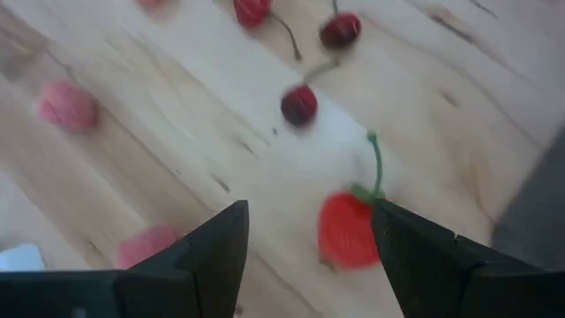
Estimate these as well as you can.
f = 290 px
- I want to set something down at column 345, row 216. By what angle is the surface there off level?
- Approximately 12 deg
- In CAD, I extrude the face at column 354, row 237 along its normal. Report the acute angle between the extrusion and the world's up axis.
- Approximately 14 deg
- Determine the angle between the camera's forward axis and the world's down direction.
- Approximately 8 deg
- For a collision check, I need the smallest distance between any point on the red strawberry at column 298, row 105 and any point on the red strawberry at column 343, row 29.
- Approximately 3.1 cm
